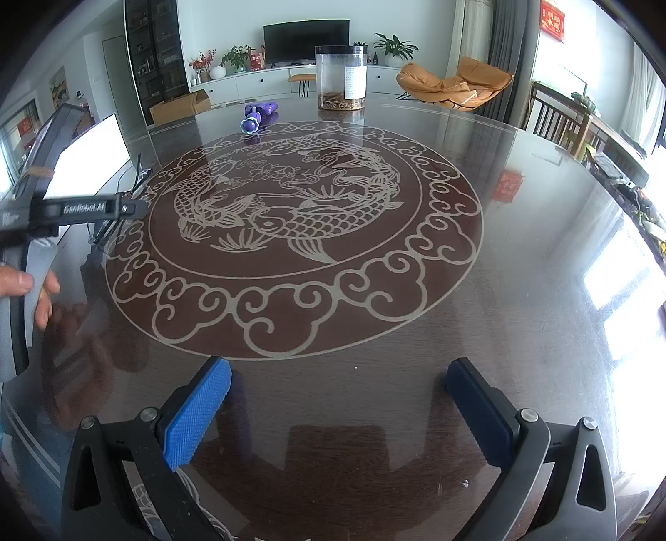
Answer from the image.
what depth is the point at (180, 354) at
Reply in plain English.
The depth is 117 millimeters.

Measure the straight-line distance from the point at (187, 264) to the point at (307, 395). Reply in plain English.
Somewhere around 119 millimeters.

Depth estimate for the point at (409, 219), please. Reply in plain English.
179 millimeters or so.

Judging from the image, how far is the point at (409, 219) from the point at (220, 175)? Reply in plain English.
Looks like 188 millimeters.

